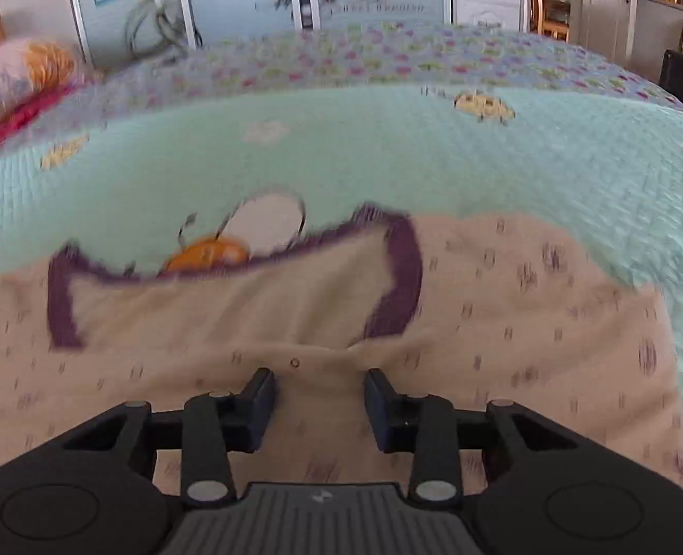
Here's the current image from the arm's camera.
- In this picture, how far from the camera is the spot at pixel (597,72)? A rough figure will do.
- ~65 centimeters
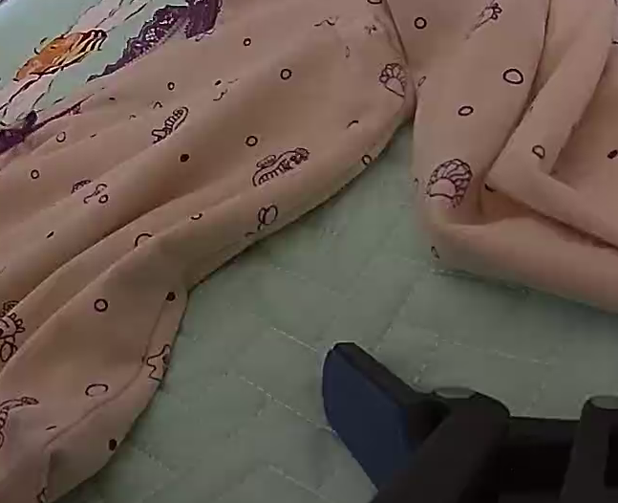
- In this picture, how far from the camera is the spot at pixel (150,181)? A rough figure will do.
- ~21 centimeters
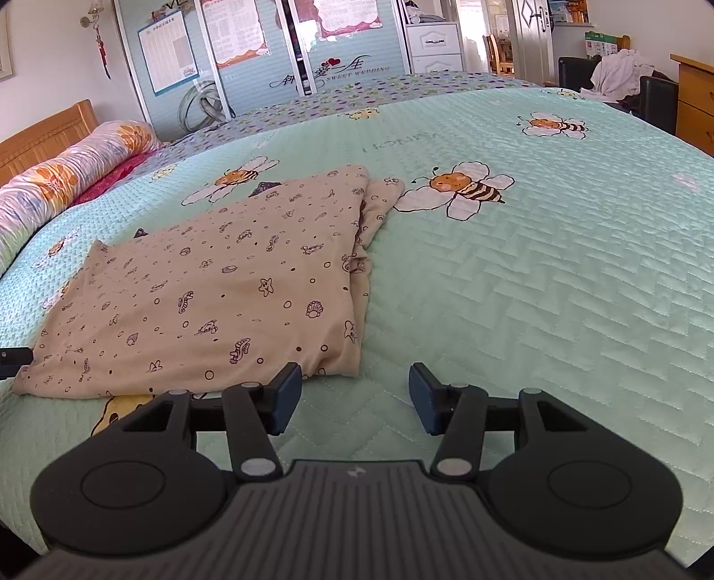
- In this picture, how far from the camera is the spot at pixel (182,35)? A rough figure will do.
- ~166 centimeters
